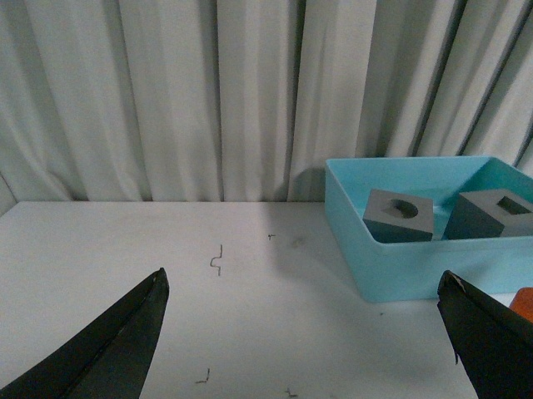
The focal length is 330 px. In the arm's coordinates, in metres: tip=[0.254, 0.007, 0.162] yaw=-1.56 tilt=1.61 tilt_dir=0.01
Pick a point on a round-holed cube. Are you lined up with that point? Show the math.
Round-holed cube: at (400, 214)
Going straight down, the gripper lands: below the picture
Offset right in the picture: about 0.189 m
Offset up in the picture: about 0.334 m
Picture right, in the arm's axes = (cos(yaw), sin(yaw)) = (cos(-1.56), sin(-1.56)) = (0.011, -1.000)
Picture up, in the arm's axes = (-sin(yaw), cos(yaw)) = (1.000, 0.011)
Move = offset right * picture right + offset up * picture up = 0.189 * (0.011, -1.000) + 0.334 * (1.000, 0.011) = (0.336, -0.185) m
New position = tip + move = (0.254, 0.007) + (0.336, -0.185) = (0.590, -0.178) m
Length of the move = sqrt(0.336^2 + (-0.185)^2) = 0.384 m
Lined up (within 0.02 m)? 0.384 >= 0.02, so no
